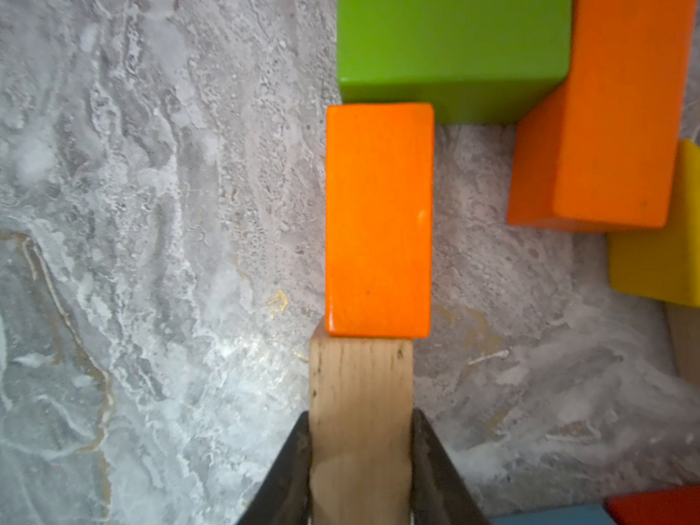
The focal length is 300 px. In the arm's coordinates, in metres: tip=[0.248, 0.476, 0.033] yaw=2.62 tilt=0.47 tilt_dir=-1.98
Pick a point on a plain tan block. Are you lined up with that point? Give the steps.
Plain tan block: at (360, 393)
Where the gripper would land: (365, 428)
Error right in the picture ≈ -0.001 m
Error up in the picture ≈ 0.017 m
Picture right, in the arm's axes = (cos(yaw), sin(yaw)) = (cos(2.62), sin(2.62)) = (-0.867, 0.498)
Picture up, in the arm's axes = (-sin(yaw), cos(yaw)) = (-0.498, -0.867)
Move = error right * picture right + error up * picture up = -0.001 * (-0.867, 0.498) + 0.017 * (-0.498, -0.867) = (-0.008, -0.015) m
Goal = tip + move = (0.248, 0.476) + (-0.008, -0.015) = (0.240, 0.461) m
Distance to move = sqrt((-0.008)^2 + (-0.015)^2) = 0.017 m
Lined up (within 0.02 m)? 0.017 < 0.02, so yes
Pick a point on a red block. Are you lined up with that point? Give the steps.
Red block: at (698, 503)
Where the gripper would land: (365, 428)
Error right in the picture ≈ 0.112 m
Error up in the picture ≈ -0.024 m
Picture right, in the arm's axes = (cos(yaw), sin(yaw)) = (cos(2.62), sin(2.62)) = (-0.867, 0.498)
Picture up, in the arm's axes = (-sin(yaw), cos(yaw)) = (-0.498, -0.867)
Move = error right * picture right + error up * picture up = 0.112 * (-0.867, 0.498) + (-0.024) * (-0.498, -0.867) = (-0.085, 0.077) m
Goal = tip + move = (0.248, 0.476) + (-0.085, 0.077) = (0.163, 0.553) m
Distance to move = sqrt((-0.085)^2 + 0.077^2) = 0.115 m
Lined up (within 0.02 m)? 0.115 >= 0.02, so no
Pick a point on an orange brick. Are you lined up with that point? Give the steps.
Orange brick: at (378, 219)
Where the gripper would land: (365, 428)
Error right in the picture ≈ 0.003 m
Error up in the picture ≈ 0.061 m
Picture right, in the arm's axes = (cos(yaw), sin(yaw)) = (cos(2.62), sin(2.62)) = (-0.867, 0.498)
Picture up, in the arm's axes = (-sin(yaw), cos(yaw)) = (-0.498, -0.867)
Move = error right * picture right + error up * picture up = 0.003 * (-0.867, 0.498) + 0.061 * (-0.498, -0.867) = (-0.033, -0.051) m
Goal = tip + move = (0.248, 0.476) + (-0.033, -0.051) = (0.215, 0.425) m
Distance to move = sqrt((-0.033)^2 + (-0.051)^2) = 0.061 m
Lined up (within 0.02 m)? 0.061 >= 0.02, so no
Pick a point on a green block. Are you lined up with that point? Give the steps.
Green block: at (452, 55)
Where the gripper would land: (365, 428)
Error right in the picture ≈ 0.022 m
Error up in the picture ≈ 0.100 m
Picture right, in the arm's axes = (cos(yaw), sin(yaw)) = (cos(2.62), sin(2.62)) = (-0.867, 0.498)
Picture up, in the arm's axes = (-sin(yaw), cos(yaw)) = (-0.498, -0.867)
Move = error right * picture right + error up * picture up = 0.022 * (-0.867, 0.498) + 0.100 * (-0.498, -0.867) = (-0.069, -0.076) m
Goal = tip + move = (0.248, 0.476) + (-0.069, -0.076) = (0.179, 0.400) m
Distance to move = sqrt((-0.069)^2 + (-0.076)^2) = 0.103 m
Lined up (within 0.02 m)? 0.103 >= 0.02, so no
